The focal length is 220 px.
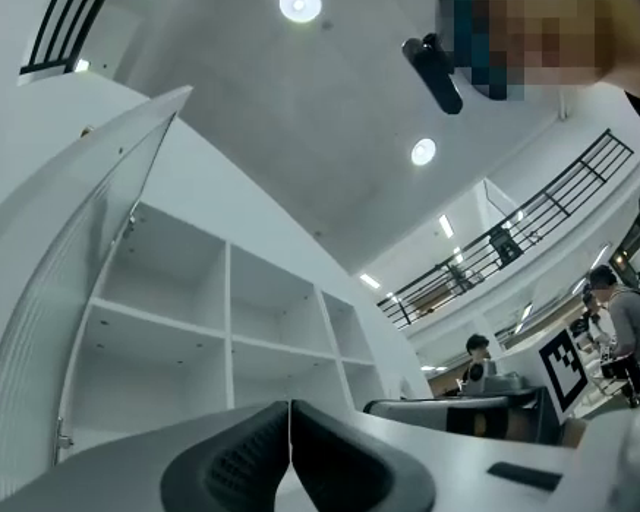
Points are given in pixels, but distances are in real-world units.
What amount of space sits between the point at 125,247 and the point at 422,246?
23.753ft

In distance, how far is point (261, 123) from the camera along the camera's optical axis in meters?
4.234

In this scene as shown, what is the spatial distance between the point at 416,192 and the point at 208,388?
6.279 m

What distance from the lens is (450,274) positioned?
4909 millimetres

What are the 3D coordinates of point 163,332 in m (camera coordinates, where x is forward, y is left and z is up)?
(0.351, 0.309, -0.145)

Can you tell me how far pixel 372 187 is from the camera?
5.698 metres

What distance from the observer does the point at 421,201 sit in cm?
578.5

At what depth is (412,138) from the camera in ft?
15.995

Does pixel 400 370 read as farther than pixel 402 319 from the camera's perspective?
No

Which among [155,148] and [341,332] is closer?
[155,148]

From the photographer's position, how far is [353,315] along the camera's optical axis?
106.8cm

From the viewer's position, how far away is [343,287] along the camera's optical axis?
1957 millimetres

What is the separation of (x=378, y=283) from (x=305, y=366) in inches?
276.98

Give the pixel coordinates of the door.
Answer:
(63, 331)

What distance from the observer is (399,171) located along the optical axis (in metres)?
5.420

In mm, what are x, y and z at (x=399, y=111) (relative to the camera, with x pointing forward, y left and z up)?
(4454, -1757, 3160)

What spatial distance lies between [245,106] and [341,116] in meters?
1.975

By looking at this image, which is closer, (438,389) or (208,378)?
(208,378)

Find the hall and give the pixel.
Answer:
(612, 325)
